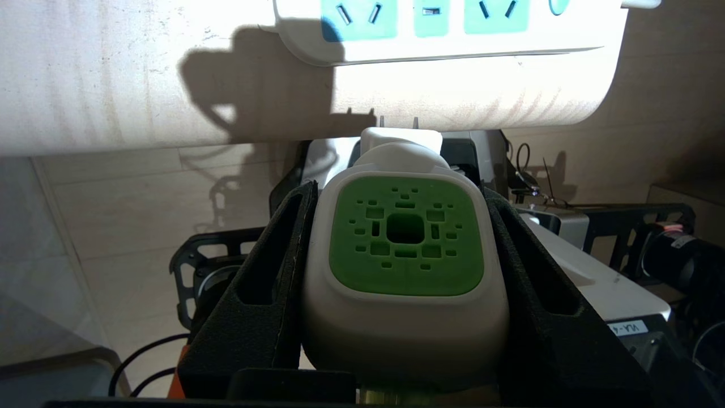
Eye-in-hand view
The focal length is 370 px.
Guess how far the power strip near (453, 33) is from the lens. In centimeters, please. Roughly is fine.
19
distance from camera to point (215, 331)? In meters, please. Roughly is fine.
0.07
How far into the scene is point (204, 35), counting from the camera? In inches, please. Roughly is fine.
8
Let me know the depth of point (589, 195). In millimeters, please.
1044
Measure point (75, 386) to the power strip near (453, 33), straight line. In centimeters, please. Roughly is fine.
133
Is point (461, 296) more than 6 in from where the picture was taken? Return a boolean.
false
